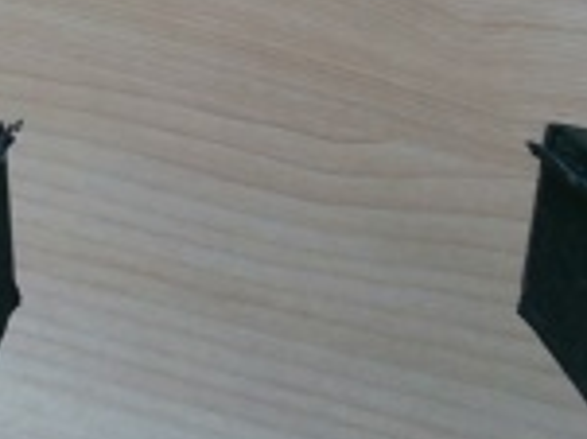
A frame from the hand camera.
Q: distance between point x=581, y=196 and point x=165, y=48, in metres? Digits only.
0.153
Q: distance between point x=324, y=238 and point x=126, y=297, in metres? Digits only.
0.046
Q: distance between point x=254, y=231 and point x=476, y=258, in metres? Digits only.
0.049
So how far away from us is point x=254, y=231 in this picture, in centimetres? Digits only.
19.4
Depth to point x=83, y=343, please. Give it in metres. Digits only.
0.177
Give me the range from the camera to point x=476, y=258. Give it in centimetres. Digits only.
19.5
